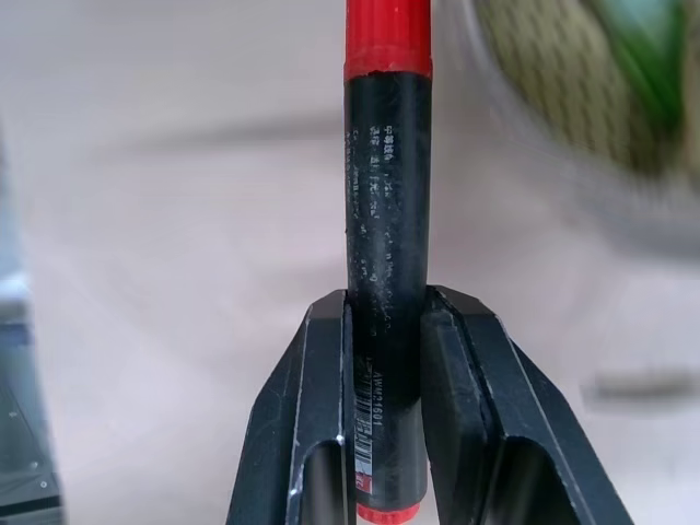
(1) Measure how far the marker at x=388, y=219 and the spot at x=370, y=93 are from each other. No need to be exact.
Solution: ~2 centimetres
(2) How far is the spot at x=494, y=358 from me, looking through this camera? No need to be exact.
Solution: 7 centimetres from the camera.
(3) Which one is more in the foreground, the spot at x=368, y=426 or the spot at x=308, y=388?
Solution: That would be the spot at x=308, y=388.
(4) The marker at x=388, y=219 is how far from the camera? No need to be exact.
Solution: About 8 centimetres from the camera.
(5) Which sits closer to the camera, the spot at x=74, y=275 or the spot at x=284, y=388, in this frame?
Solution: I'd say the spot at x=284, y=388.
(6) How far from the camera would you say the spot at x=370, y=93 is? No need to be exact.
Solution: It's about 8 centimetres away.
